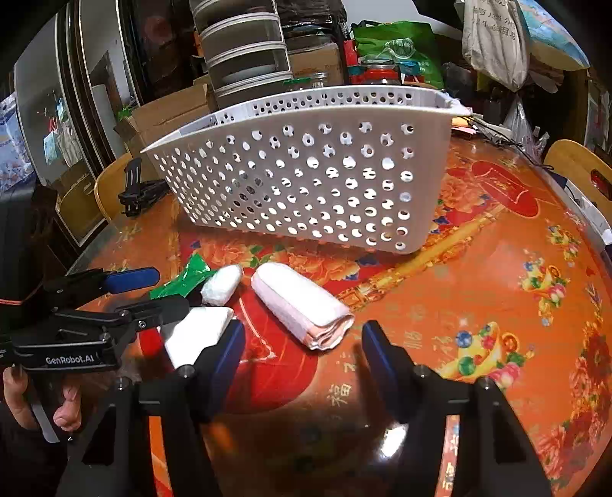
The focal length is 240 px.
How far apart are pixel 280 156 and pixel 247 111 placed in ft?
0.841

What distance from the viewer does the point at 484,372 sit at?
0.106 m

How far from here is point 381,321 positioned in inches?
6.01

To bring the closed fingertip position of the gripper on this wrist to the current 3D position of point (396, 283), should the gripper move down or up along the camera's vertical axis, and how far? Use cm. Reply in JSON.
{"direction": "up", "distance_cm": 2.1}

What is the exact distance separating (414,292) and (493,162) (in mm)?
370

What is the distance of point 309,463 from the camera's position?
0.096 metres

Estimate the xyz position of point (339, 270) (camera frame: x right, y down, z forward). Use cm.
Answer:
(3.0, 0.6, 19.2)

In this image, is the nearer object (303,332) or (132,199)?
(303,332)

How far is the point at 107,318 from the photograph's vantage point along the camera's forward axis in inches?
3.90

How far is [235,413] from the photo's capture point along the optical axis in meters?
0.124

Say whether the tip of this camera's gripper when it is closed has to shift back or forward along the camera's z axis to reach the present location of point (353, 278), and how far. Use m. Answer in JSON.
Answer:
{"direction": "forward", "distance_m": 0.055}

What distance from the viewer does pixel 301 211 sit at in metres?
0.179

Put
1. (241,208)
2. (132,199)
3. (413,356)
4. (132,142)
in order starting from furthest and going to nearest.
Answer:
1. (132,142)
2. (132,199)
3. (241,208)
4. (413,356)

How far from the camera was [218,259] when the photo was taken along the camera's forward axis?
23.3 cm

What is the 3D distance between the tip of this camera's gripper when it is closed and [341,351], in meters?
0.035

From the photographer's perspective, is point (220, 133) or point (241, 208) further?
point (241, 208)

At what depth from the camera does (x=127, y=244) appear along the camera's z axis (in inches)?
12.03

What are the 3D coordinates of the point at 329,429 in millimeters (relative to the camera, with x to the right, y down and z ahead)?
(15, 95, 110)

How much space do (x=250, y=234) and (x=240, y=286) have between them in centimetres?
7.1

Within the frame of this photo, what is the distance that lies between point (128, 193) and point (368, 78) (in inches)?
23.70

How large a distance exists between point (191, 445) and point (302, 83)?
54.2 centimetres

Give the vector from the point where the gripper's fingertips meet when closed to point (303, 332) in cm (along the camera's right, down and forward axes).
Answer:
(-0.1, 0.5, 0.5)

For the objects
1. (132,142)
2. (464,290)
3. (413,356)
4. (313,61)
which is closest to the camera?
(413,356)

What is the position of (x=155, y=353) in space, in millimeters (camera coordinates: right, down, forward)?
(-128, 78, 163)

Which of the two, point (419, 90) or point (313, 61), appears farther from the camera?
point (313, 61)

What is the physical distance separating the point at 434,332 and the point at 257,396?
124 millimetres

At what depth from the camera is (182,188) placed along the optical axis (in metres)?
0.213
